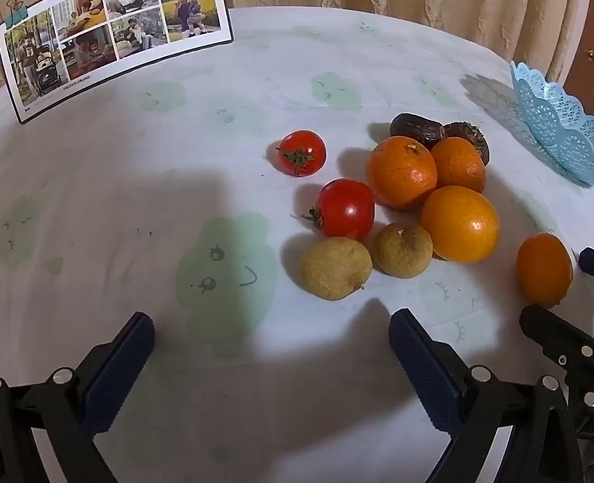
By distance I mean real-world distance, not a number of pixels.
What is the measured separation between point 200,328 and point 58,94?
32.6cm

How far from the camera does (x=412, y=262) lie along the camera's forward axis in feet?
0.377

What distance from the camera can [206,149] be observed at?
0.554ft

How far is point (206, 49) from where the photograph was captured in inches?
11.08

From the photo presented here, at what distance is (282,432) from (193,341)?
5.0cm

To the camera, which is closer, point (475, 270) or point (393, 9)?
point (475, 270)

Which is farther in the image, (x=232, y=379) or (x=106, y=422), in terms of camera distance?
(x=232, y=379)

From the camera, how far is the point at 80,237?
0.127m

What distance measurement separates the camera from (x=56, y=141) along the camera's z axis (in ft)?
0.580

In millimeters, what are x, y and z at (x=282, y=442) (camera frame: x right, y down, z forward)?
(-4, 74, 87)

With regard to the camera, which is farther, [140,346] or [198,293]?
[198,293]

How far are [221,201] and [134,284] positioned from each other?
0.062 meters

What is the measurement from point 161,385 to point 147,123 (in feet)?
0.606

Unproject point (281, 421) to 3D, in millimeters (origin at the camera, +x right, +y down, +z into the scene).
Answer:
(-4, 66, 92)

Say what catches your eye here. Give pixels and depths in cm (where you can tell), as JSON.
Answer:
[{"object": "pale blue lattice basket", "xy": [570, 133]}, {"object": "worktop", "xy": [109, 185], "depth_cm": 14.9}, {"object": "lone orange", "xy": [544, 269]}, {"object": "clipped photo card", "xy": [114, 30], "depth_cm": 21.2}]

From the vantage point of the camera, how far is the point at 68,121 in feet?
0.641

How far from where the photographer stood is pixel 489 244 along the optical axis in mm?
115

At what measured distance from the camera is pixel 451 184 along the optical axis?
0.139m
